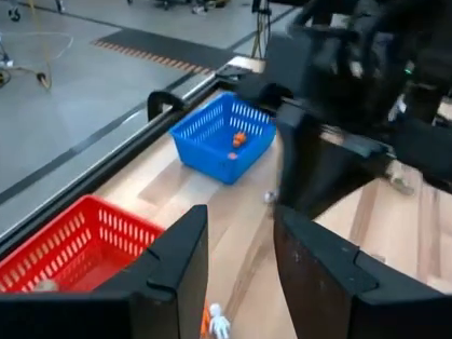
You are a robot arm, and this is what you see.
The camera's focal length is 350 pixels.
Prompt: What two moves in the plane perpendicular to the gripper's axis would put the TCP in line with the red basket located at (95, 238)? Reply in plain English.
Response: Move the gripper 14 cm to the left and 16 cm down.

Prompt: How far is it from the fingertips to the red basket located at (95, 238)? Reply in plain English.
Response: 33 cm.

